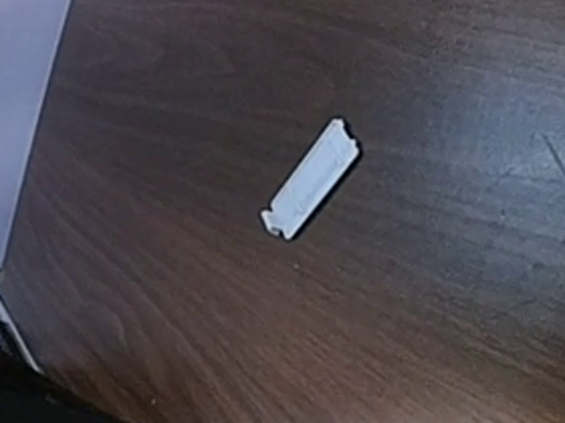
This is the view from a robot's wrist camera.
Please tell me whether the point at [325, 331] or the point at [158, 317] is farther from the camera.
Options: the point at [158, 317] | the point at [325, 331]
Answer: the point at [158, 317]
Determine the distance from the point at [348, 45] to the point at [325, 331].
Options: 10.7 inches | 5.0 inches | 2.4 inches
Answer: 5.0 inches
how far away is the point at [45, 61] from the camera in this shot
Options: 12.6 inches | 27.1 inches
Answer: 27.1 inches
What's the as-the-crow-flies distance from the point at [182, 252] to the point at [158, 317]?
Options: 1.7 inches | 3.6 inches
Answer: 1.7 inches
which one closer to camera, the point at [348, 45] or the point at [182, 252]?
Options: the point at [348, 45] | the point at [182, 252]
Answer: the point at [348, 45]
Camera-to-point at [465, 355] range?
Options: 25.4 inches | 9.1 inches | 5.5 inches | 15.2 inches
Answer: 9.1 inches
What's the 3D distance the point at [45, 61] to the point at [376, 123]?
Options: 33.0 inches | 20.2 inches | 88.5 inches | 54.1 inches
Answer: 20.2 inches
